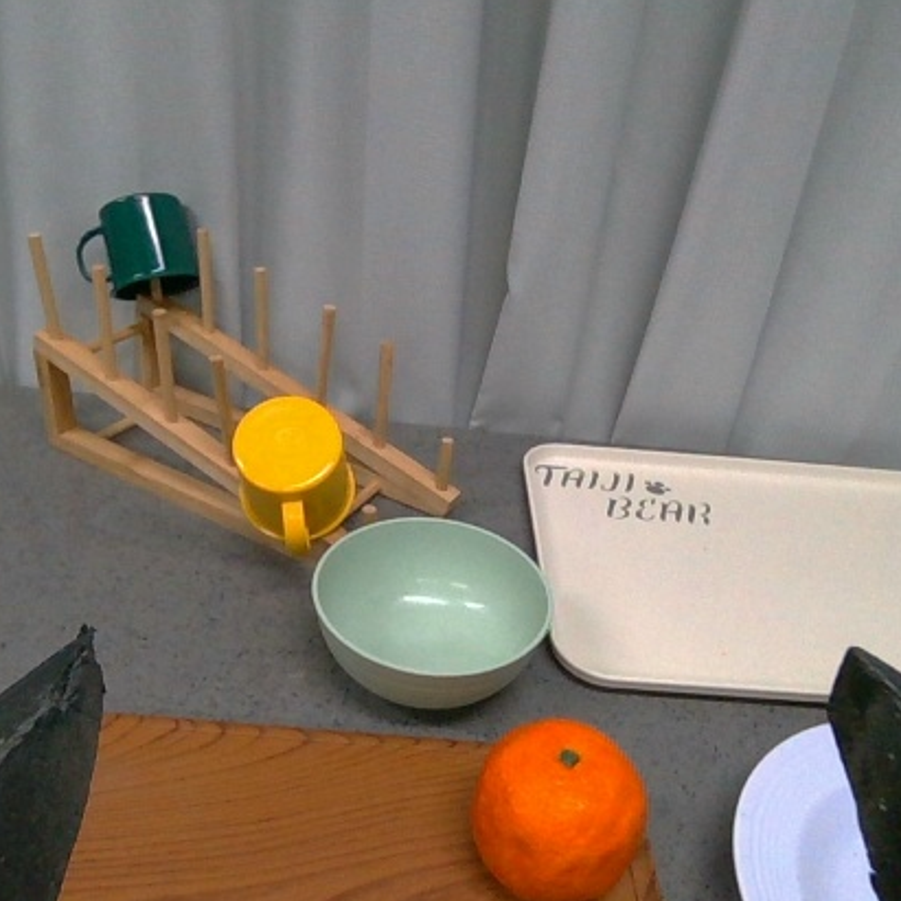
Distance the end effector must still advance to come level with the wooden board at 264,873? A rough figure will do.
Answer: 18cm
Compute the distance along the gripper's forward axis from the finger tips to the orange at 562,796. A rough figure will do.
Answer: 18cm
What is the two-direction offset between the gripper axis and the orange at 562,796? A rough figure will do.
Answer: right by 7cm / down by 21cm
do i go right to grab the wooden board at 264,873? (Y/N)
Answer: N
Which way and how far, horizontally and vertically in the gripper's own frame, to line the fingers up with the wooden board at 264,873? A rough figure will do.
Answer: left by 6cm / down by 27cm
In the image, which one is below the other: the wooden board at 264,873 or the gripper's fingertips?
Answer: the wooden board at 264,873
